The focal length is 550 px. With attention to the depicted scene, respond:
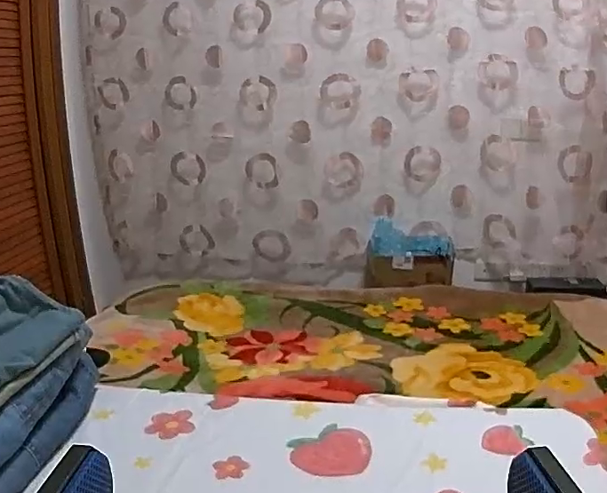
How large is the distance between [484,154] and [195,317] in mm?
1285

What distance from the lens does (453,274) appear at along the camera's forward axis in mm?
2073

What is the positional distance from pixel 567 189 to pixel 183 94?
5.137ft

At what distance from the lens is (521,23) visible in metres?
1.914

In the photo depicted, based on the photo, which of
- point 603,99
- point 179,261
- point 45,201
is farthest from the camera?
point 179,261

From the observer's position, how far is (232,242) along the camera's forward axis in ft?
7.684

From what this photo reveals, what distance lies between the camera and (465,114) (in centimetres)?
205.2

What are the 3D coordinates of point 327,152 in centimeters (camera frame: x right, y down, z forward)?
(9.3, -36.9, 218.4)

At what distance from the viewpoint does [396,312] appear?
145.6cm

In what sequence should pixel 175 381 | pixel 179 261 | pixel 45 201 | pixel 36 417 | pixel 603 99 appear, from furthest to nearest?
pixel 179 261 > pixel 603 99 > pixel 45 201 > pixel 175 381 > pixel 36 417

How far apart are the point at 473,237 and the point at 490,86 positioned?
23.56 inches

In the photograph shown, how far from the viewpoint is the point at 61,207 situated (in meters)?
1.464

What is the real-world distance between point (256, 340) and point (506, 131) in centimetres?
131.2

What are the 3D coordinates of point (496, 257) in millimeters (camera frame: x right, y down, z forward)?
(764, 31, 2148)

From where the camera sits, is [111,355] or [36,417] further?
[111,355]

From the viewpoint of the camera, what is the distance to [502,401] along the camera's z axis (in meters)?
1.029

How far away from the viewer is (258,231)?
7.578 feet

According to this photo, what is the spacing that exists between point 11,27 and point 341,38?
1.249 metres

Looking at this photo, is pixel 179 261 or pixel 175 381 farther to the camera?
pixel 179 261

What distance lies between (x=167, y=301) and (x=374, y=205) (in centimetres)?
100.2

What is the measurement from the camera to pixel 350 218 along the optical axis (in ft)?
7.343

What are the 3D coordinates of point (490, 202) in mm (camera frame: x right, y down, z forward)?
(723, -184, 2110)

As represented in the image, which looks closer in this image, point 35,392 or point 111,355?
point 35,392
